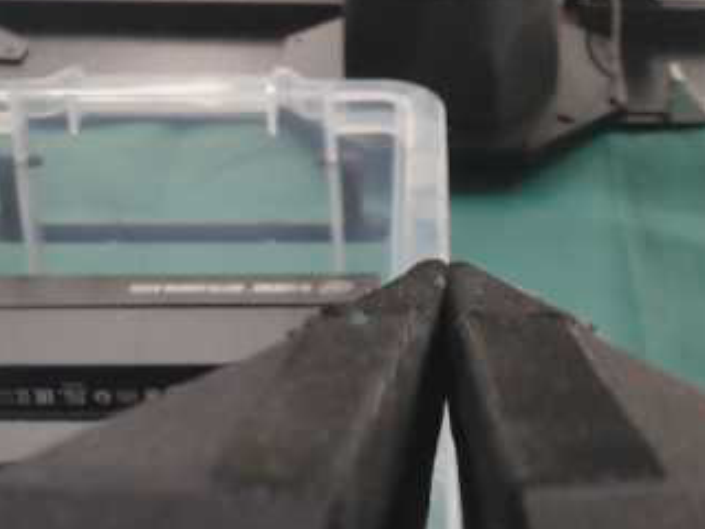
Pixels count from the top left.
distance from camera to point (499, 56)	73.4 centimetres
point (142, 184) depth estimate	50.9 centimetres
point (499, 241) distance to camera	68.8 centimetres
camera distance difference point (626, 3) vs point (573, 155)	13.0 centimetres
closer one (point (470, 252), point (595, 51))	point (470, 252)
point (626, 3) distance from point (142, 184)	46.8 centimetres
